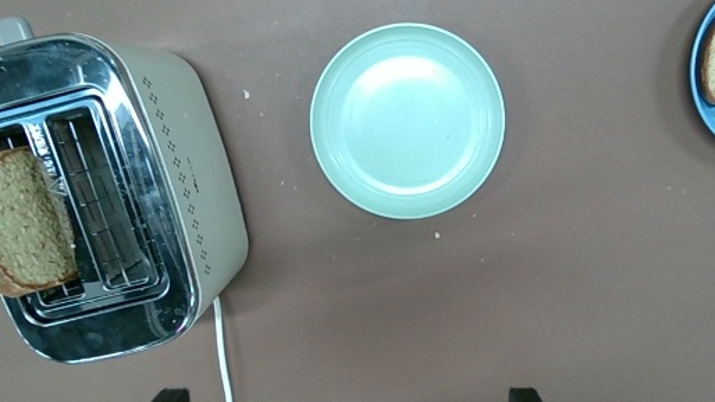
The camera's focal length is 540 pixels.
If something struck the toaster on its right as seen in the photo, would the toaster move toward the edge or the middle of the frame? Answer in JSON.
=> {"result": "the edge"}
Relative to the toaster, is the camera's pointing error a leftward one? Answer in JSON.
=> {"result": "no"}
